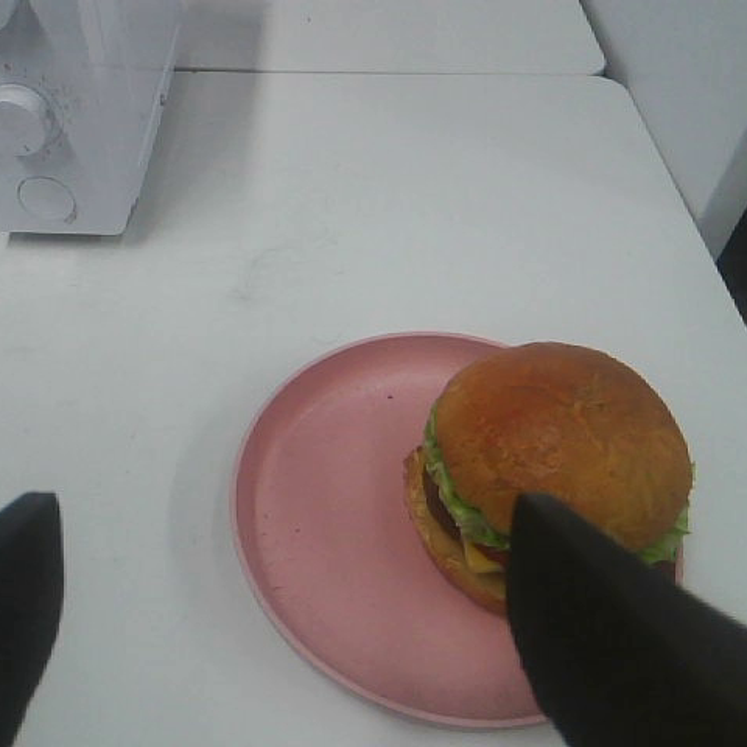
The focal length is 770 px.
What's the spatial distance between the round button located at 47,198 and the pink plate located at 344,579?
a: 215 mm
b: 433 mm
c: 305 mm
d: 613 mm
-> c
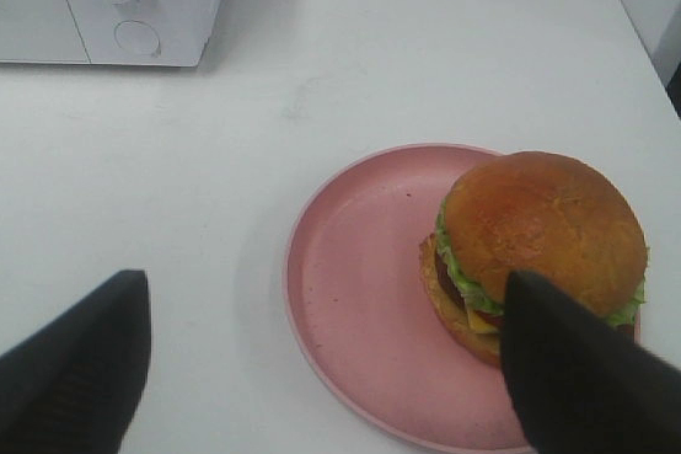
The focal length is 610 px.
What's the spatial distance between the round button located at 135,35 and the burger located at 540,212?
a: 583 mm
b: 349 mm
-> b
